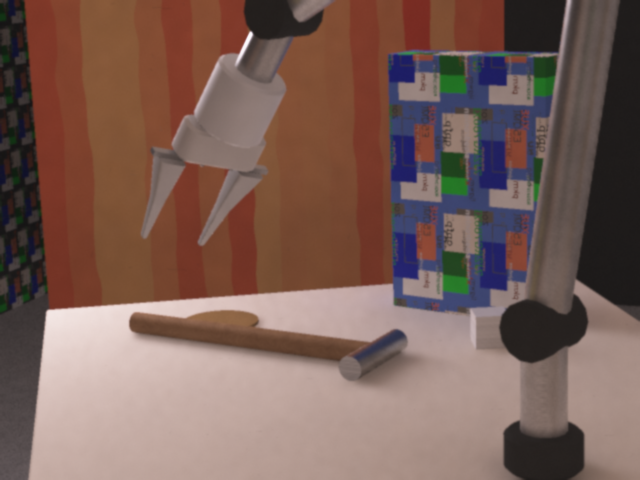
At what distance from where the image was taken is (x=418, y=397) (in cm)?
133.5

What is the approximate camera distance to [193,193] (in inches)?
79.39

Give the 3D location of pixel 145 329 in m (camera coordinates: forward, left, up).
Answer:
(1.572, 0.205, -0.105)

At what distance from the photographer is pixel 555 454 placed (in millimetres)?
1107

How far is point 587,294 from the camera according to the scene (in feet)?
5.56

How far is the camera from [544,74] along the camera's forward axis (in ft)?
4.92

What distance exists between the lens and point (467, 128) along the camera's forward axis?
1566 millimetres

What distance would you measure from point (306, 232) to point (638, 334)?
67.2cm

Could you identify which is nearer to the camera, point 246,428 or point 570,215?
point 570,215

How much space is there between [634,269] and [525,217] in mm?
3418

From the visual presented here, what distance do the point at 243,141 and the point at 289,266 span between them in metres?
0.77

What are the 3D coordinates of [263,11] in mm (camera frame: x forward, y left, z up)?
(1252, 53, 214)

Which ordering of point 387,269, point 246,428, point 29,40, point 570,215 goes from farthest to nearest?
point 387,269
point 29,40
point 246,428
point 570,215

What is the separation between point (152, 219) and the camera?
1.36 meters

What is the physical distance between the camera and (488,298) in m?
1.60

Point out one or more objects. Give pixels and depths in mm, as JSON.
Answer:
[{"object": "hammer", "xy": [278, 341], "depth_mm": 1481}]

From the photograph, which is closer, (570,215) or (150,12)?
(570,215)

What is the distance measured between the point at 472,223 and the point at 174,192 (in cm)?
58.5
